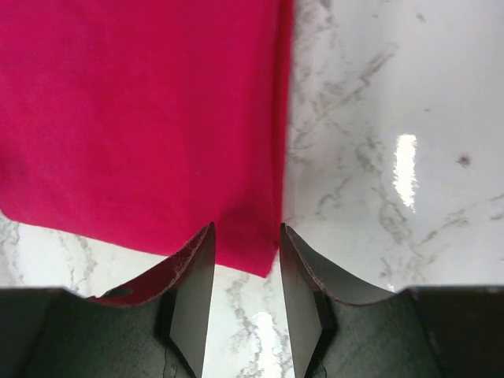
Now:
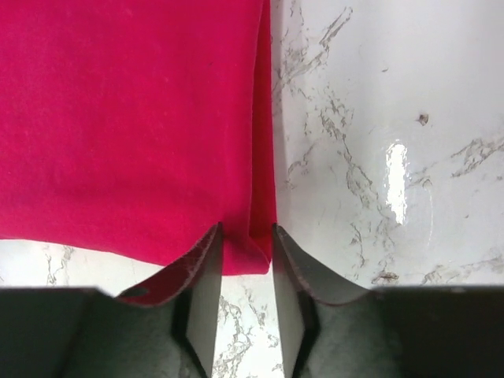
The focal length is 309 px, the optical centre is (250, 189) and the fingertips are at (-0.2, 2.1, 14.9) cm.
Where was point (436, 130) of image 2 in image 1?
[478, 173]
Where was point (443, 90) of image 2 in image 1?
[489, 134]
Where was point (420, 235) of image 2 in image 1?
[452, 274]
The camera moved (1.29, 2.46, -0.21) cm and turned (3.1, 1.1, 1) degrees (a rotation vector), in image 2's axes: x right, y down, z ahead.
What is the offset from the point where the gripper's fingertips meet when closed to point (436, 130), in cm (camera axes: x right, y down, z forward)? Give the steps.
Same point in image 1: (478, 173)
Lens distortion: small
Without the rotation = (478, 173) rotated by (-3.1, -1.1, -1) degrees = (468, 186)
Disparity in y = 186 - 130 = 56 px
Pixels from centre = 186 - 189 = -3 px
Depth = (focal length * move down - pixels from centre * move ahead) / disparity = (309 * 2.46 - (-3) * (-0.21)) / 56 = (760.14 - 0.63) / 56 = 759.51 / 56 = 13.6 cm
Right of the camera: about 8.3 cm
Down from the camera: about -2.7 cm
Offset = (right, down, depth) - fingertips = (8.3, -2.7, 13.6) - (-0.2, 2.1, 14.9) = (8.5, -4.8, -1.3) cm
Is that point where the fingertips would close? no
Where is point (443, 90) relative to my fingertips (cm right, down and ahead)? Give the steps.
Same point in image 1: (489, 134)
Lens distortion: small
Without the rotation = (489, 134) rotated by (-3.1, -1.1, -1) degrees = (477, 148)
Disparity in y = 148 - 90 = 58 px
Pixels from centre = 148 - 189 = -41 px
Depth = (focal length * move down - pixels from centre * move ahead) / disparity = (309 * 2.46 - (-41) * (-0.21)) / 58 = (760.14 - 8.61) / 58 = 751.53 / 58 = 13.0 cm
Right of the camera: about 8.3 cm
Down from the camera: about -4.2 cm
Offset = (right, down, depth) - fingertips = (8.3, -4.2, 13.0) - (-0.2, 2.1, 14.9) = (8.5, -6.3, -1.9) cm
Is that point where the fingertips would close? no
